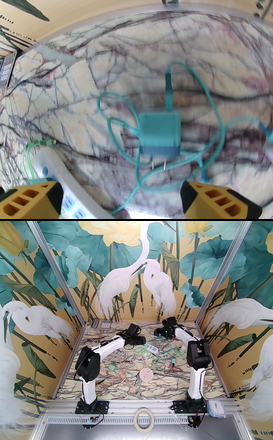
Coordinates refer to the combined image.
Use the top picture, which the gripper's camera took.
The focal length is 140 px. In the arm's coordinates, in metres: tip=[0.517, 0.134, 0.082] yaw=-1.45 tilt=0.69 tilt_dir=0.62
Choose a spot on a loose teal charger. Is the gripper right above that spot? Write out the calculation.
Loose teal charger: pixel (160, 133)
Going straight down, the gripper lands at: (149, 159)
Gap right in the image ≈ 0.017 m
Gap up in the image ≈ 0.032 m
Image right, in the arm's axes = (cos(yaw), sin(yaw)) = (cos(-1.45), sin(-1.45)) = (0.121, -0.993)
Image up, in the arm's axes = (-sin(yaw), cos(yaw)) = (0.993, 0.121)
Move = gap right × image right + gap up × image up = 0.017 × (0.121, -0.993) + 0.032 × (0.993, 0.121) = (0.034, -0.013) m
Target = tip + move = (0.517, 0.134) + (0.034, -0.013) = (0.551, 0.121) m
Distance to move = √(0.034² + (-0.013)²) = 0.036 m
Lined up (within 0.02 m)? 0.036 ≥ 0.02, so no
